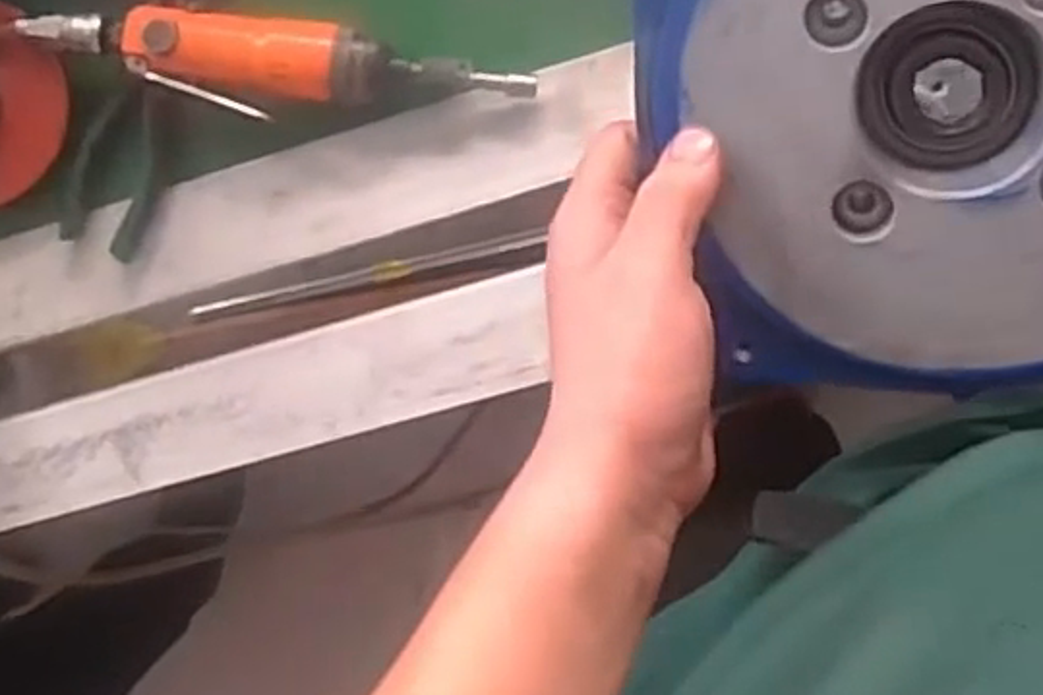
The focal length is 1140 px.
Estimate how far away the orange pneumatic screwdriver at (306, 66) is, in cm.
60.0
